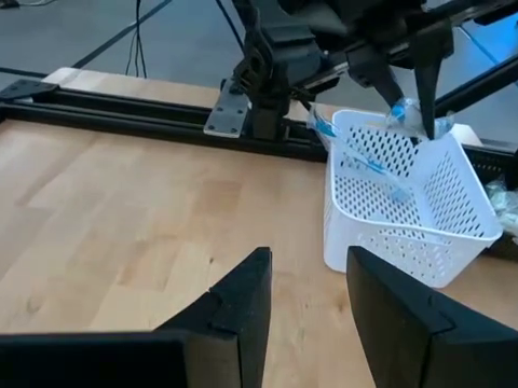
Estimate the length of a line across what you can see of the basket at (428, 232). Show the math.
Physical size ~ 14.8 cm
Edge pixels: (326, 187), (494, 215)
Apparent size = sqrt((494 - 326)**2 + (215 - 187)**2) = 170 px
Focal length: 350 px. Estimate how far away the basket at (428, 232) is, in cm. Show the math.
Depth = focal length * physical size / apparent size = 350 * 14.8 / 170 = 30.5 cm
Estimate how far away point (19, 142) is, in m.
0.445
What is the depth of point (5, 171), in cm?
40.2
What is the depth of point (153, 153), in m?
0.459
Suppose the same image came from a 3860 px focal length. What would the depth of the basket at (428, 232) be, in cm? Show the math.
Depth = focal length * physical size / apparent size = 3860 * 14.8 / 170 = 336.0 cm
